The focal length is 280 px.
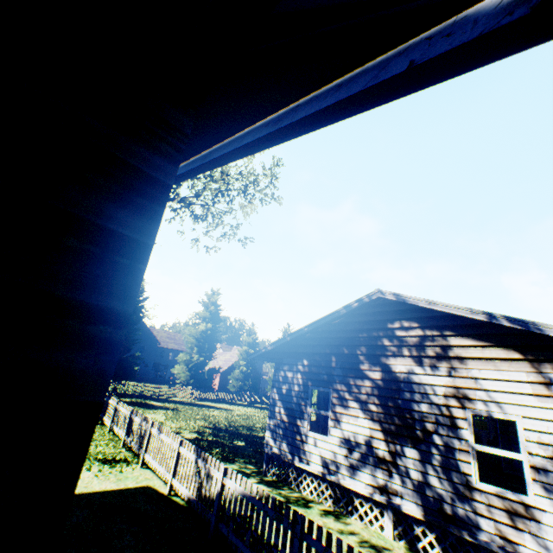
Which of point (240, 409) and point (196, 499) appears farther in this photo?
point (240, 409)

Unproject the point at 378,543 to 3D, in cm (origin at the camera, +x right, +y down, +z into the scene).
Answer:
(247, 649, 671)

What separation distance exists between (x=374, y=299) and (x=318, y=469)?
19.1 ft

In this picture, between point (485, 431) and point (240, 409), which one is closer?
point (485, 431)

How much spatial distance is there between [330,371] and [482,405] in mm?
4464

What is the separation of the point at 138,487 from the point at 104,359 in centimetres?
990

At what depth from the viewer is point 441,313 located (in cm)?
785

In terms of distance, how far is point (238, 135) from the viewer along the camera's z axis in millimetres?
1939

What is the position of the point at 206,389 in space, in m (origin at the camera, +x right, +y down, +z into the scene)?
(-8.23, 13.18, 32.31)

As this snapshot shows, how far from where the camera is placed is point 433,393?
734 centimetres

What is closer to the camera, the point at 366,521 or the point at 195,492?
the point at 195,492

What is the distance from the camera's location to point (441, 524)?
6285 mm

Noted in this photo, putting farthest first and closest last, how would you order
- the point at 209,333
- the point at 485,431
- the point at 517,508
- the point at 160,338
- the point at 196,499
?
the point at 160,338
the point at 209,333
the point at 485,431
the point at 196,499
the point at 517,508

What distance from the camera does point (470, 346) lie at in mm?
7090

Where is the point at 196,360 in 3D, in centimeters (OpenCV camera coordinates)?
(-978, 1031, 3384)

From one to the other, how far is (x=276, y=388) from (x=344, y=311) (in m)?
4.54

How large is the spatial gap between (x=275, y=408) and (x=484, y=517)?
22.8 ft

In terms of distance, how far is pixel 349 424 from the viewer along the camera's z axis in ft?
28.6

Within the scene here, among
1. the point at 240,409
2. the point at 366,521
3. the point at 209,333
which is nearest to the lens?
the point at 366,521

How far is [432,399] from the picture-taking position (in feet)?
24.0

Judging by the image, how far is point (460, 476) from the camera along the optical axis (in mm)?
6410

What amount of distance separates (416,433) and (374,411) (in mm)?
1229

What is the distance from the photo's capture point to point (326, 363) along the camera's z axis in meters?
10.1
